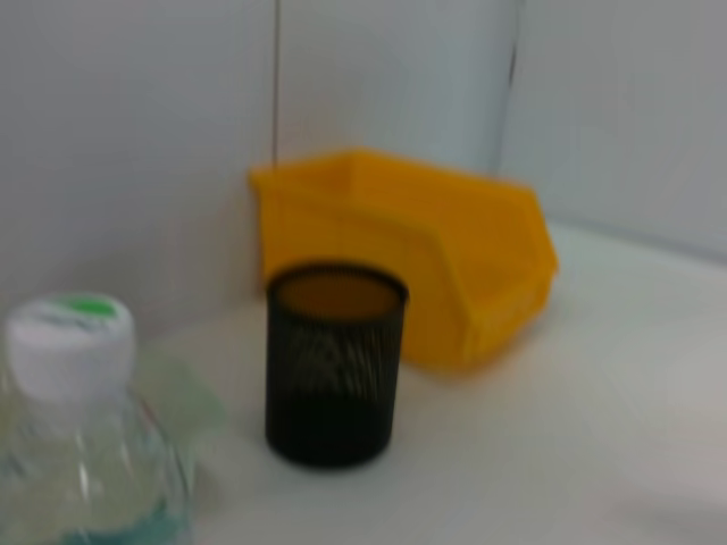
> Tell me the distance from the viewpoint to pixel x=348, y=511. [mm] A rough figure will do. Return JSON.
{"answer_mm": 357}
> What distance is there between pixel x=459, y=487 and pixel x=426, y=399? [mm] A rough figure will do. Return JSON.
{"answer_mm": 81}
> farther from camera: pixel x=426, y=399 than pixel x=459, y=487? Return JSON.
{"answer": true}
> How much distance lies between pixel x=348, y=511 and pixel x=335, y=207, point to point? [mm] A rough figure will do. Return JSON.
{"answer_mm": 221}
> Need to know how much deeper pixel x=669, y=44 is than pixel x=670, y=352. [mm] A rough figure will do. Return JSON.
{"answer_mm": 170}
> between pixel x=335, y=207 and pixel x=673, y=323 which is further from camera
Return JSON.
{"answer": "pixel x=673, y=323"}
